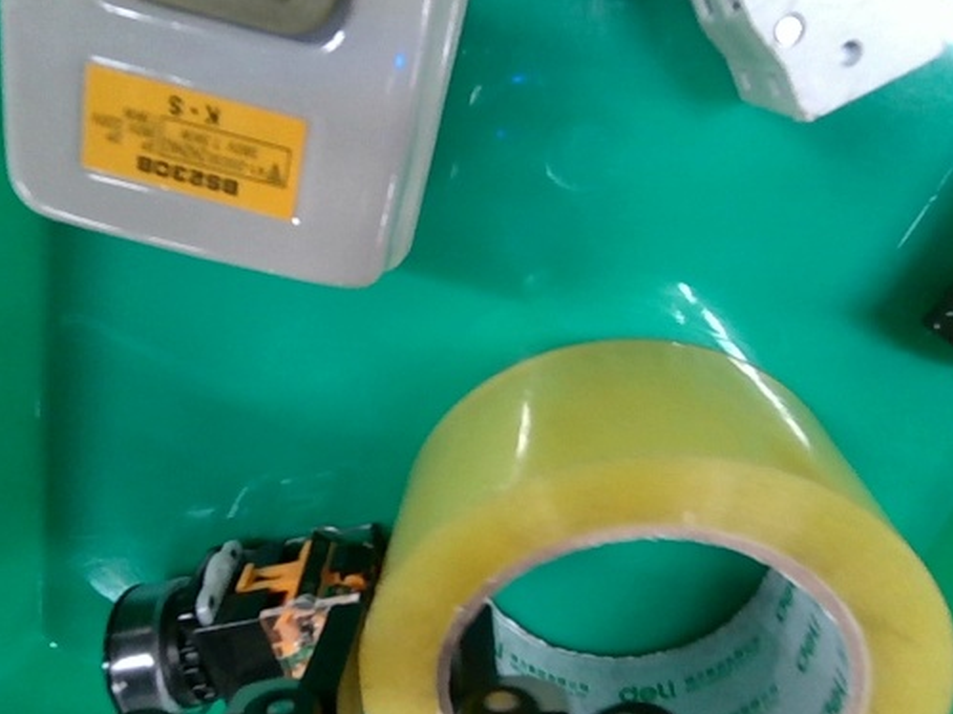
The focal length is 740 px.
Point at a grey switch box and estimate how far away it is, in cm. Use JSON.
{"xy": [224, 73], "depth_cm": 9.4}
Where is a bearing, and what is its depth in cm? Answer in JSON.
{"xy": [153, 644], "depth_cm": 17.0}
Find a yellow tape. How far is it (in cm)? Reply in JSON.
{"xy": [661, 569], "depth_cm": 18.4}
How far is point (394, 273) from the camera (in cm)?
15.7
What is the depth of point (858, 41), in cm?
10.4
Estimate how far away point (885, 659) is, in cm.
13.4
